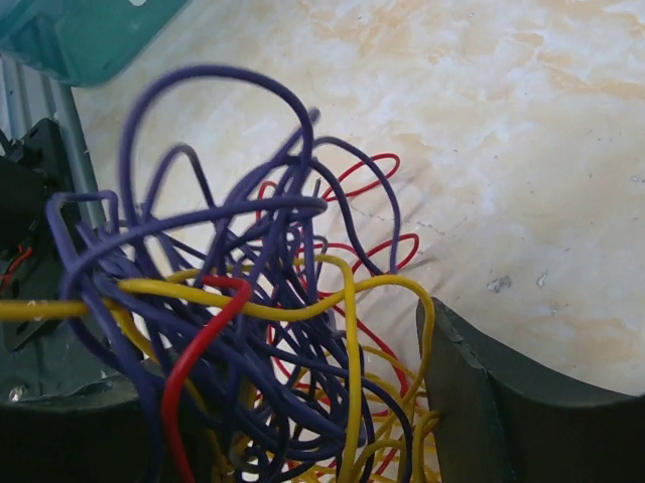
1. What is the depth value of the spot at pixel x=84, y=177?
34.0 cm, roughly.
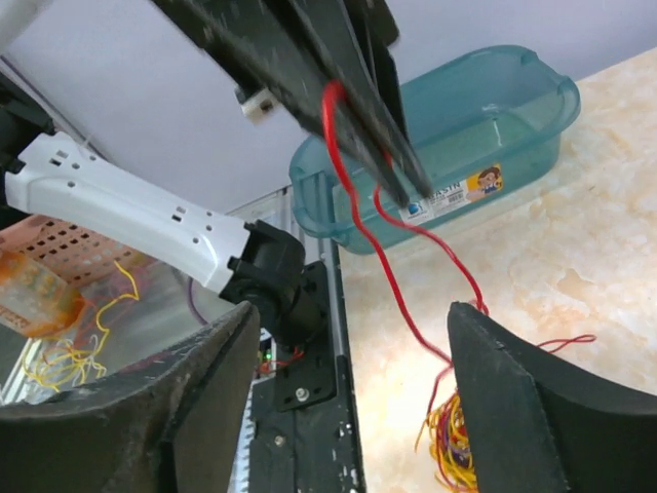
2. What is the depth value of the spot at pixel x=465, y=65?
63.1 cm, roughly.
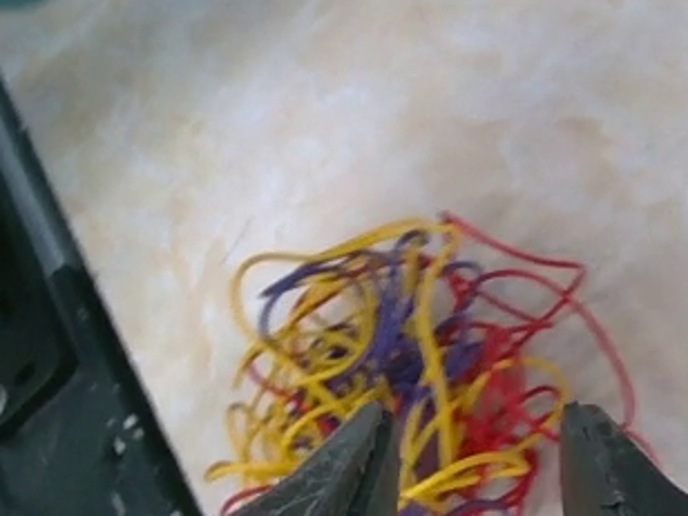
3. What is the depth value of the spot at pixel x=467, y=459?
26.3 cm, roughly.
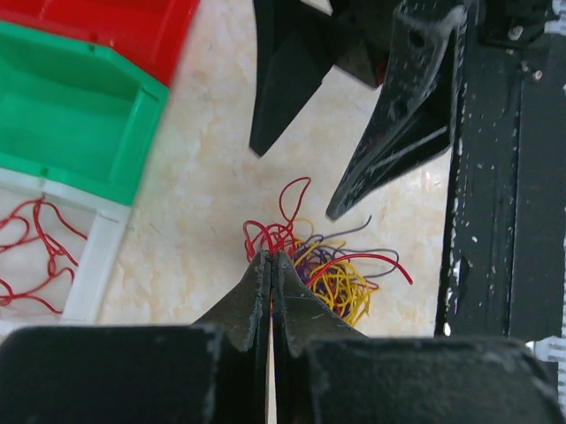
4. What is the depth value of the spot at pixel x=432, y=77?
14.8 cm, roughly.
